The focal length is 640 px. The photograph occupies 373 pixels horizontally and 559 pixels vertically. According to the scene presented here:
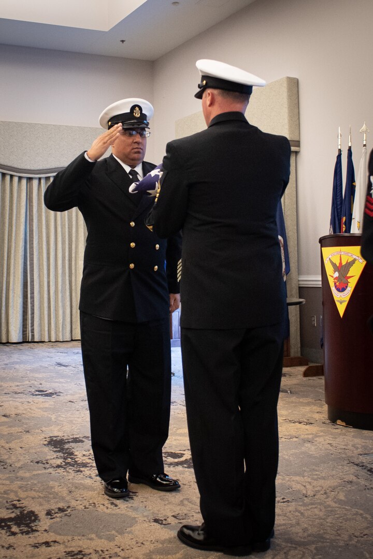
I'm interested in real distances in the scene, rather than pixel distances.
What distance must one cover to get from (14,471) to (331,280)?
2001mm

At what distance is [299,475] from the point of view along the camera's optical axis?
9.00ft

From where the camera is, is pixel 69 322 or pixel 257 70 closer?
pixel 257 70

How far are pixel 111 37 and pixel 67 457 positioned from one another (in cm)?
621

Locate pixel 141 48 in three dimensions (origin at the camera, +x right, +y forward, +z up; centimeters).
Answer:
(-58, 837, 301)

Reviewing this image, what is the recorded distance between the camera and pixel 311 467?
2.86 metres

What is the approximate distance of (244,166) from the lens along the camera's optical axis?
6.38 ft

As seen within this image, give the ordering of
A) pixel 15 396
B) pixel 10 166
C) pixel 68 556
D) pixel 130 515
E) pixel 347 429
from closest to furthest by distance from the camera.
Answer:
1. pixel 68 556
2. pixel 130 515
3. pixel 347 429
4. pixel 15 396
5. pixel 10 166

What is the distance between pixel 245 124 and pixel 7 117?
675cm

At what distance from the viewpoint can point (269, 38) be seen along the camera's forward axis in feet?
21.6

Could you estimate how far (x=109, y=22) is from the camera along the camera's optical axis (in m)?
7.60

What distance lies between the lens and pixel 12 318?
8.07m

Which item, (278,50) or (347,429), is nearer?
(347,429)

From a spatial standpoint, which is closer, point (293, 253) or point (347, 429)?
point (347, 429)

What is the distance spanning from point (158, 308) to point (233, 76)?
103 centimetres

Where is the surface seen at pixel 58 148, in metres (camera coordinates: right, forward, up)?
(-1.64, 8.24, 1.68)

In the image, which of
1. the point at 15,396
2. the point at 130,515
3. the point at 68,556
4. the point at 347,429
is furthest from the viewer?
the point at 15,396

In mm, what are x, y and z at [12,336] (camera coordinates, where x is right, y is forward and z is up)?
(-2186, 8062, -718)

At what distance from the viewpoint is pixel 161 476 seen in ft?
8.51

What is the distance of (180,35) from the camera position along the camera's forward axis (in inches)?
310

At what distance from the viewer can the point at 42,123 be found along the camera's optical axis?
8.24m

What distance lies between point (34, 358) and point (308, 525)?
4885mm

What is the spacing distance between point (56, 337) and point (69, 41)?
374 centimetres
